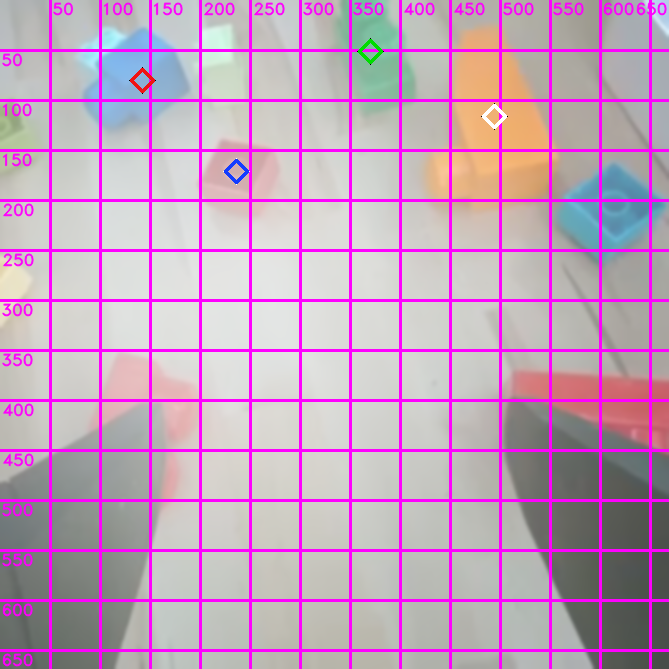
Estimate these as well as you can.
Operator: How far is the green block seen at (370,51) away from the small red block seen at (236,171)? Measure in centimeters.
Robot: 9.5
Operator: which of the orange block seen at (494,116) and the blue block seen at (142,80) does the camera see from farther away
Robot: blue block
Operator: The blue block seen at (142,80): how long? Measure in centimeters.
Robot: 6.2
